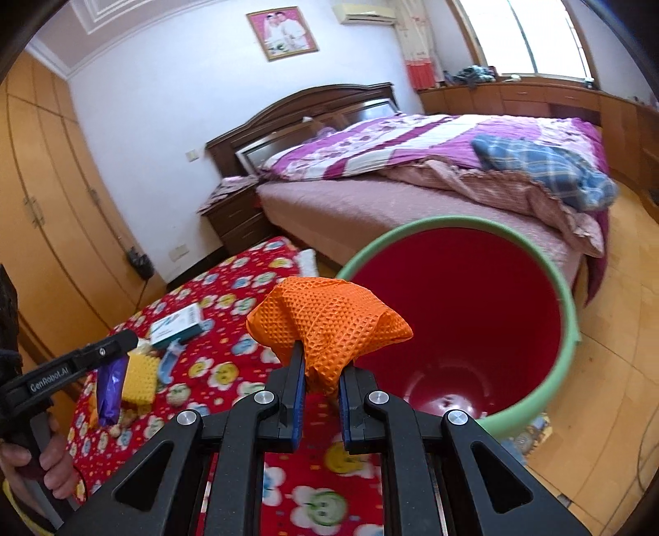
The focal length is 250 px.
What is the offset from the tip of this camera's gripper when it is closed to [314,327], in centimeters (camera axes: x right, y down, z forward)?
(-0.5, -1.6, -1.7)

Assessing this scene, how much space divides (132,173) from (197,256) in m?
0.954

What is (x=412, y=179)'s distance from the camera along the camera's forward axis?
0.738 metres

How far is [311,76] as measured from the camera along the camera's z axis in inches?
73.20

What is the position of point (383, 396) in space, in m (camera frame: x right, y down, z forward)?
(0.020, 0.038, 0.077)

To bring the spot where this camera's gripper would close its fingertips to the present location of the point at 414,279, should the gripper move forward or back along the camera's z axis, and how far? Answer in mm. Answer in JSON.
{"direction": "forward", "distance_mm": 176}

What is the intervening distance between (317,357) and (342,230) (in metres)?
0.842

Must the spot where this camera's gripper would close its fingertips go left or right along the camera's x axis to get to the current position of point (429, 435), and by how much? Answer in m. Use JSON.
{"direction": "right", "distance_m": 0.031}

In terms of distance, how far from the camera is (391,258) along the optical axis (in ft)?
0.964

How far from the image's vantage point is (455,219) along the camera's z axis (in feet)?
0.849

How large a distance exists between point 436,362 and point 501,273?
0.199 meters

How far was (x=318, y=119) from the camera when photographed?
2000 millimetres

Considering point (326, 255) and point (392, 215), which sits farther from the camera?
point (326, 255)

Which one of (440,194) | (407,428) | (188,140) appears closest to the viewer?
(407,428)

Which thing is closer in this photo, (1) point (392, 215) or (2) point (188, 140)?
(1) point (392, 215)

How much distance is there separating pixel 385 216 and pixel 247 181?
1.439 meters

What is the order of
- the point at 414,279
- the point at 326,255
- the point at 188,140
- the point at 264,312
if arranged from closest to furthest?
the point at 264,312
the point at 414,279
the point at 326,255
the point at 188,140

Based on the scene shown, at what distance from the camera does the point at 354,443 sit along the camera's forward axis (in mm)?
64

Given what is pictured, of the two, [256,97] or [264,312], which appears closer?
[264,312]

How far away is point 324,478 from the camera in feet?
0.439

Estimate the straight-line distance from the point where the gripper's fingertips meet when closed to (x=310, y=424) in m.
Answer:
0.084

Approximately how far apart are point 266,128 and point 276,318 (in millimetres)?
2245

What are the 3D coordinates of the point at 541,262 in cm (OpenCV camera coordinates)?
(21.0, -1.9, 17.8)

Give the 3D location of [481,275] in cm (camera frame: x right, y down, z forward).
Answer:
(18.6, -0.8, 25.9)

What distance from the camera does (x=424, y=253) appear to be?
0.290 metres

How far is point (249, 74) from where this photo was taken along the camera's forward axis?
1612mm

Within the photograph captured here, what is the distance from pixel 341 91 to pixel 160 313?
2559mm
